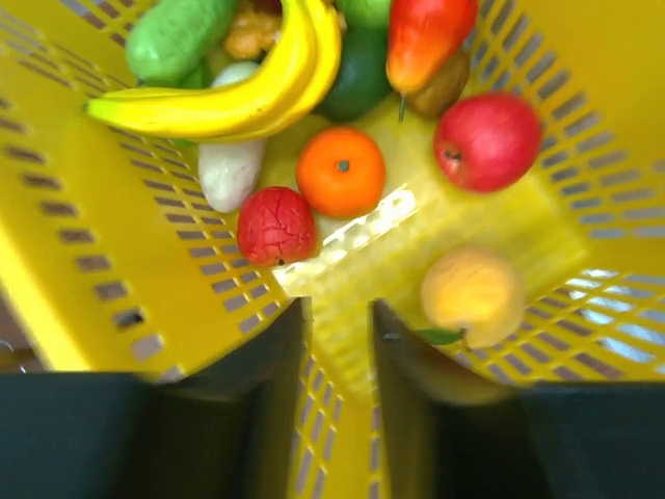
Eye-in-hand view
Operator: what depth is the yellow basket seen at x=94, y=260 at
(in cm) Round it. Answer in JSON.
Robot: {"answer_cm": 19}
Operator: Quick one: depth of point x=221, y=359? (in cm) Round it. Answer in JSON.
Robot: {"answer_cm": 9}
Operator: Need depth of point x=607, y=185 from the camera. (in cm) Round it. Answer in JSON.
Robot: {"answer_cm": 29}
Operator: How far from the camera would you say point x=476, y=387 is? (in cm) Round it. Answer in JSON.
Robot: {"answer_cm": 7}
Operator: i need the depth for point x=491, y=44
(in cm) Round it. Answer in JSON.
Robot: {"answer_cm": 31}
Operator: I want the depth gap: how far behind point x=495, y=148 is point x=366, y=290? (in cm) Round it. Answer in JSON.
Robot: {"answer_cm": 8}
